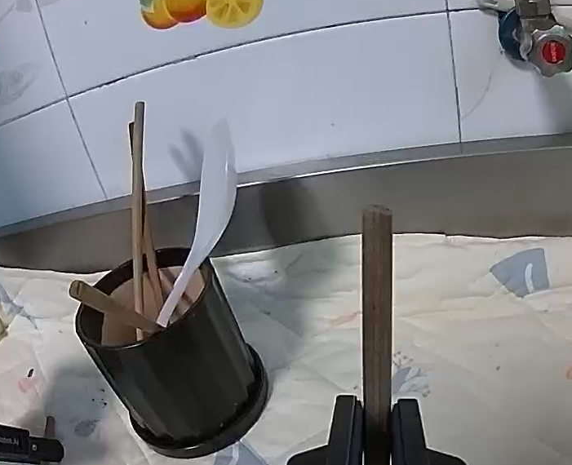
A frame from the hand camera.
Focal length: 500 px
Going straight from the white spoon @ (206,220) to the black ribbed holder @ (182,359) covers 3.6 in.
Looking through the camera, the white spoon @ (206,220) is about 12.9 in away.
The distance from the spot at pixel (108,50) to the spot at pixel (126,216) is 5.9 in.
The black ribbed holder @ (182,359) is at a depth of 11.6 in.
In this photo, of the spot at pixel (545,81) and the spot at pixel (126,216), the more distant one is the spot at pixel (126,216).
